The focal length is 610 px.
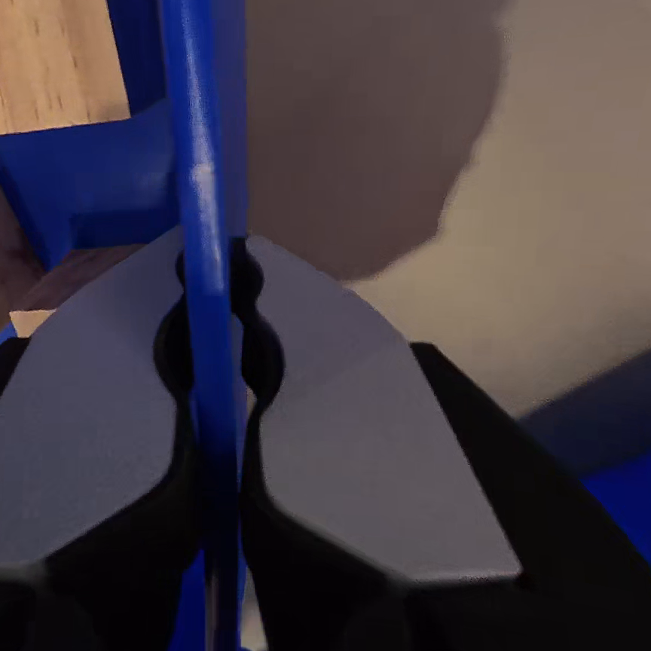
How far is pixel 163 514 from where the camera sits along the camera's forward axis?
0.224 ft

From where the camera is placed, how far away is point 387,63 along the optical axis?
0.735 feet

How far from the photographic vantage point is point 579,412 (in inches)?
10.85

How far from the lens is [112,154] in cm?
15.5

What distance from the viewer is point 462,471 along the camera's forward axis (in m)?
0.079

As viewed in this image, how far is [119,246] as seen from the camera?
0.169 m

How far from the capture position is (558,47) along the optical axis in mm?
216

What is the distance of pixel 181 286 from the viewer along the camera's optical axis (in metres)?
0.103

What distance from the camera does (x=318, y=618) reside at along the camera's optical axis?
0.244 ft

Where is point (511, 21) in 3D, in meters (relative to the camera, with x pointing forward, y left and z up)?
(0.214, -0.060, 0.104)
